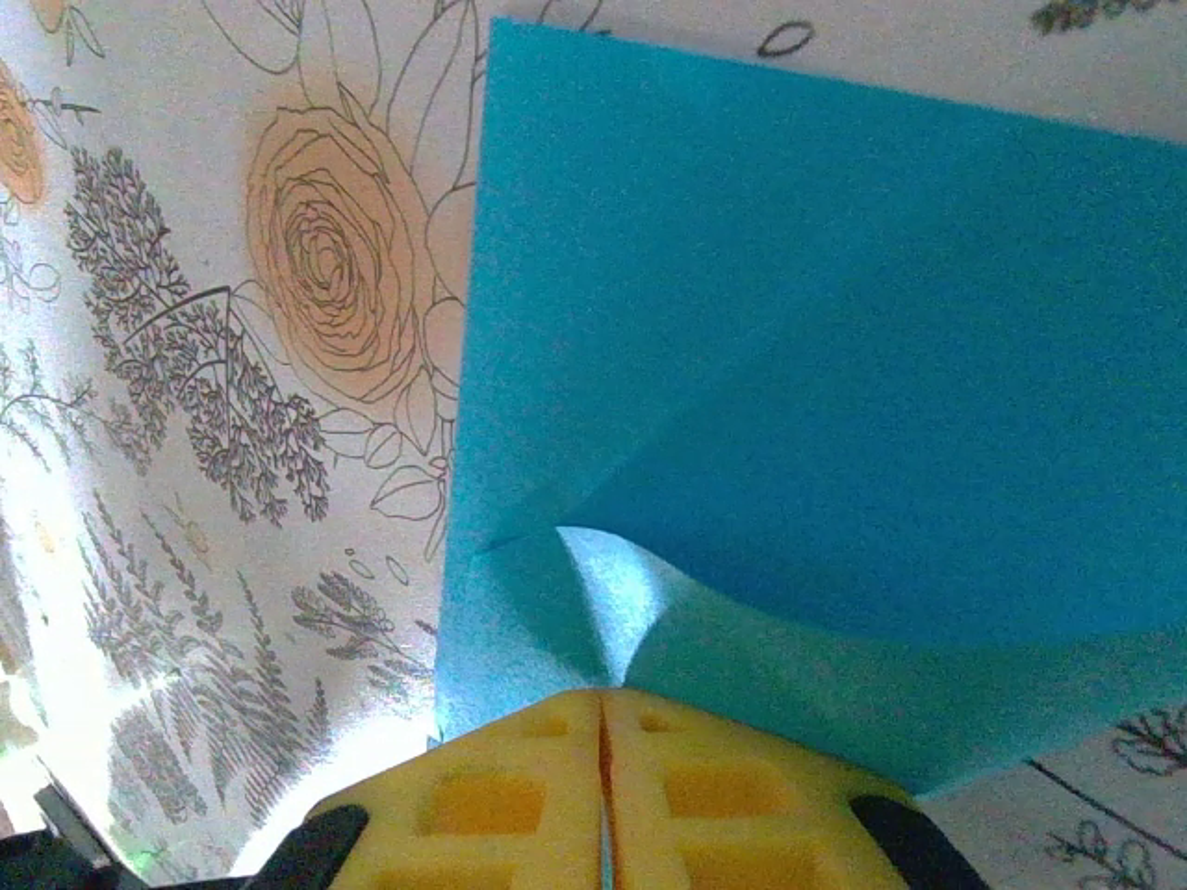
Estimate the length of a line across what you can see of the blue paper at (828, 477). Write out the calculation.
Real span: about 6.1 cm
Endpoints: (805, 743), (863, 87)
Span in pixels = sqrt((863 - 805)^2 + (743 - 87)^2) = 659 px
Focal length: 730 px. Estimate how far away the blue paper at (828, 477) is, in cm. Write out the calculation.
Depth = focal length * real span / span in pixels = 730 * 6.1 / 659 = 6.8 cm
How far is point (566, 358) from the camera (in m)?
0.078
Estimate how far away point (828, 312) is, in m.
0.060
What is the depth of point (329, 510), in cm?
11.9
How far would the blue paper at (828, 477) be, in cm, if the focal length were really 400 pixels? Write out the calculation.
Depth = focal length * real span / span in pixels = 400 * 6.1 / 659 = 3.7 cm
